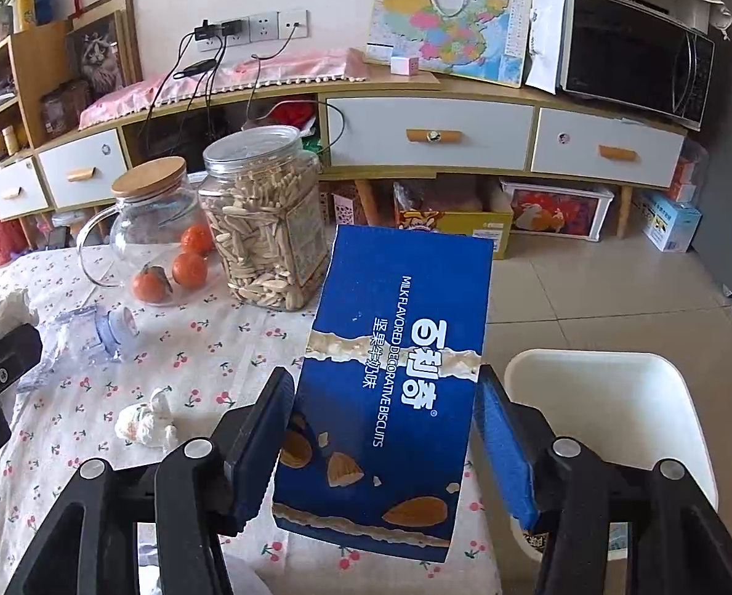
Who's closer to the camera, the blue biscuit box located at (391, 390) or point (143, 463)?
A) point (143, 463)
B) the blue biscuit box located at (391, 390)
B) the blue biscuit box located at (391, 390)

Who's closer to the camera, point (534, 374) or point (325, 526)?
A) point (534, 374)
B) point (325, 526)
B) point (325, 526)

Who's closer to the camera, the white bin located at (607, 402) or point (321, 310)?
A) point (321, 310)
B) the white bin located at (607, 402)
A) point (321, 310)

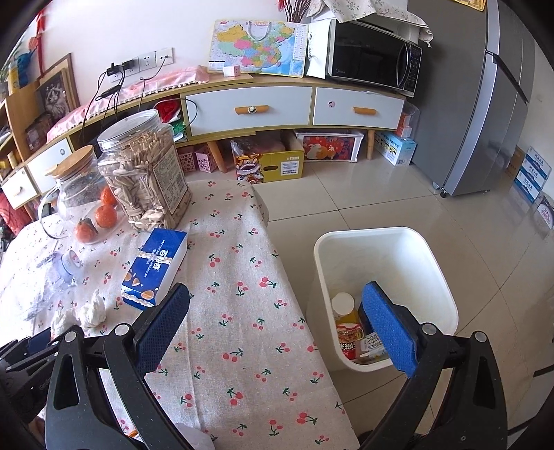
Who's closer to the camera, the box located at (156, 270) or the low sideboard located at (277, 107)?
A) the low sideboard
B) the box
B) the box

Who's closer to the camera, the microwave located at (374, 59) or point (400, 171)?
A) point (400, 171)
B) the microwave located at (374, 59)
B) the microwave located at (374, 59)

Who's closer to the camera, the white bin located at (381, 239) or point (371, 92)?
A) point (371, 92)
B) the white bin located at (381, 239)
B) the white bin located at (381, 239)

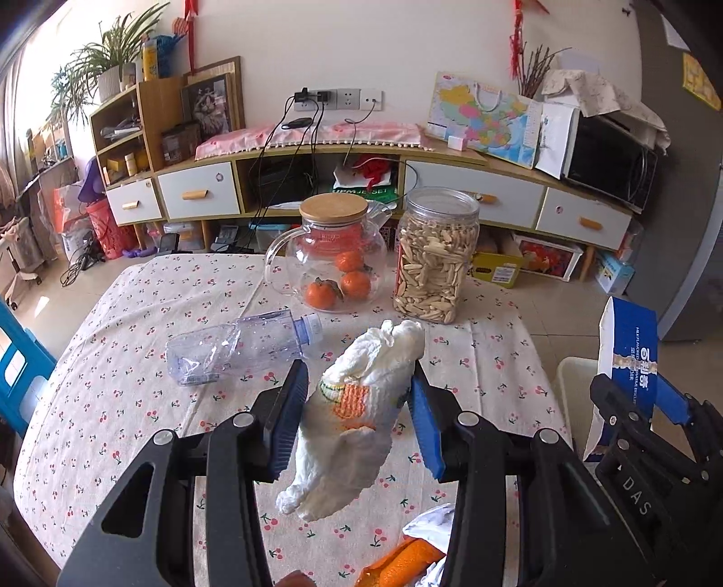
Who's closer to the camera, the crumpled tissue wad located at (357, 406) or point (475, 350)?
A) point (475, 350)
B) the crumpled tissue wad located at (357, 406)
B) the crumpled tissue wad located at (357, 406)

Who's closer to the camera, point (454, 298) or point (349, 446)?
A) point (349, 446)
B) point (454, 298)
A) point (349, 446)

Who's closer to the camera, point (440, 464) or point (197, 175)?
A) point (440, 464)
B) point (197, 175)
A) point (440, 464)

